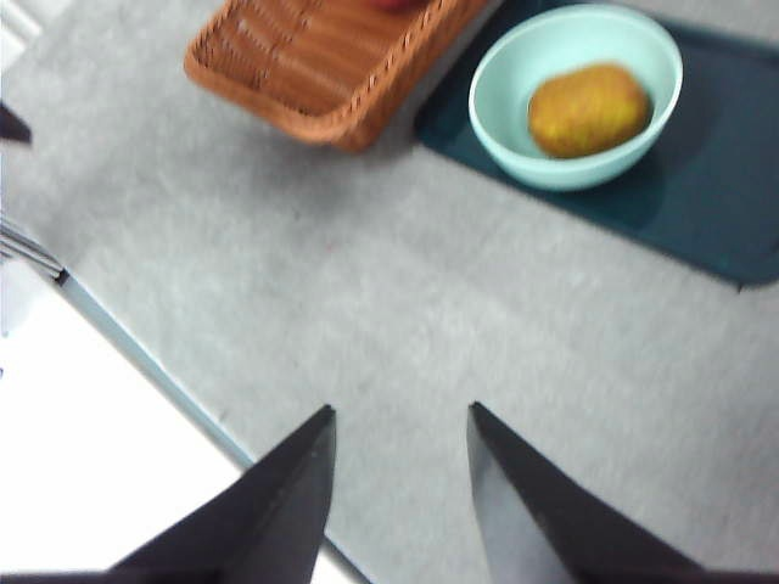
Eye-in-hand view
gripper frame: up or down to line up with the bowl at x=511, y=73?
Up.

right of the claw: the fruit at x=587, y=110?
Yes.

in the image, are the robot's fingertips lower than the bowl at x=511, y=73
Yes.

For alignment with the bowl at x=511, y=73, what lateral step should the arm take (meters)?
Right by 0.076 meters.

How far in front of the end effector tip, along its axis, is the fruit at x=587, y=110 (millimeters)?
243 millimeters.

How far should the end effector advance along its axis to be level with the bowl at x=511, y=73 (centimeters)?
29.5 centimeters.

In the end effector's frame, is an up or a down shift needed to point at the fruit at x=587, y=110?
Up.

